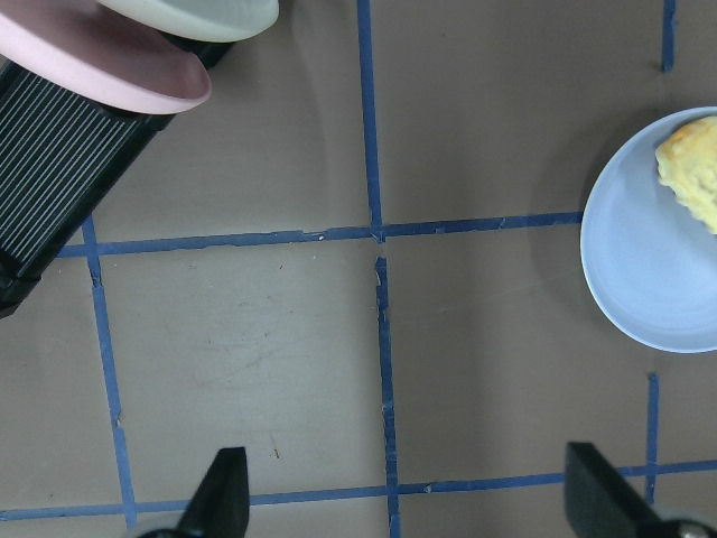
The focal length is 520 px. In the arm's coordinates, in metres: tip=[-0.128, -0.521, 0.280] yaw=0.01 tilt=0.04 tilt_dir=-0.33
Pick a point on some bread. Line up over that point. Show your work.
Bread: at (686, 156)
Spot straight below the gripper: (367, 296)
Error right in the image: about 0.242 m
Error up in the image: about 0.110 m
Image right, in the arm's axes = (cos(yaw), sin(yaw)) = (cos(0.01), sin(0.01)) = (1.000, 0.010)
Image up, in the arm's axes = (-sin(yaw), cos(yaw)) = (-0.010, 1.000)
Move = error right * image right + error up * image up = 0.242 * (1.000, 0.010) + 0.110 * (-0.010, 1.000) = (0.241, 0.112) m
Goal = tip + move = (-0.128, -0.521) + (0.241, 0.112) = (0.113, -0.409) m
Distance to move = sqrt(0.241^2 + 0.112^2) = 0.266 m
Lined up already (within 0.02 m)? 0.266 >= 0.02, so no
